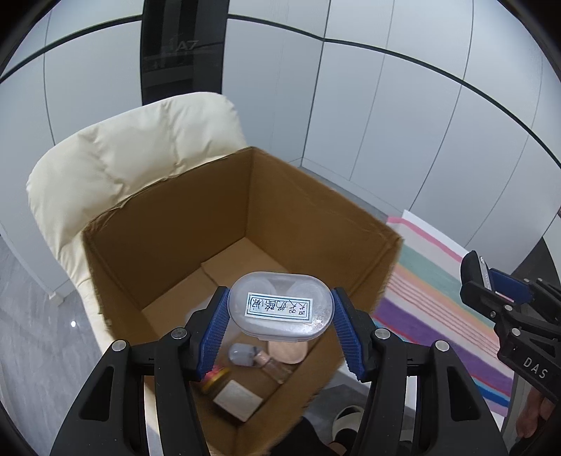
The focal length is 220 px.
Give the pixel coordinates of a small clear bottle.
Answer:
(261, 361)

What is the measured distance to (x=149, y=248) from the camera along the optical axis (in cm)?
27.4

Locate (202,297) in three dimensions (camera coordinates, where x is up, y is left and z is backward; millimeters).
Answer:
(-111, 138, -365)

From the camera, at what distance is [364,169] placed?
129.9 cm

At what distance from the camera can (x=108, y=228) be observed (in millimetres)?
200

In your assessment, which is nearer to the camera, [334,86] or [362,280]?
[362,280]

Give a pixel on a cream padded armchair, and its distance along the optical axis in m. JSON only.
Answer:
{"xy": [133, 154], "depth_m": 0.330}

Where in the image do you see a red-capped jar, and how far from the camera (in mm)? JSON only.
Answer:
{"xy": [213, 376], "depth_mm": 232}

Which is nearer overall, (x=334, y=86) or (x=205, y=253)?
(x=205, y=253)

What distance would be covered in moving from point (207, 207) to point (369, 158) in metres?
1.220

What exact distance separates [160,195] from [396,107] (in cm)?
126.8

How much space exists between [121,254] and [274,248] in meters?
0.288

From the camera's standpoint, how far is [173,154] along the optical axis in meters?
0.407

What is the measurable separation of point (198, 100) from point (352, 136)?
3.662ft

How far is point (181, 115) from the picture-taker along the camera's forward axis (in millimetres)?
382

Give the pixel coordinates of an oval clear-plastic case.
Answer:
[280, 308]

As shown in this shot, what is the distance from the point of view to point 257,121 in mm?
1067

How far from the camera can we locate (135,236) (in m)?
0.243

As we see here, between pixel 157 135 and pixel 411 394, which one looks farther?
pixel 157 135

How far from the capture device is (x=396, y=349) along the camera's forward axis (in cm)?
6.3

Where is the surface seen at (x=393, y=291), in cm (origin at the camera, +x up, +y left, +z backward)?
(-11.0, -23.0, -38.0)

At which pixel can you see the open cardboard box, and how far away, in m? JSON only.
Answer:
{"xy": [168, 224], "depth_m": 0.284}
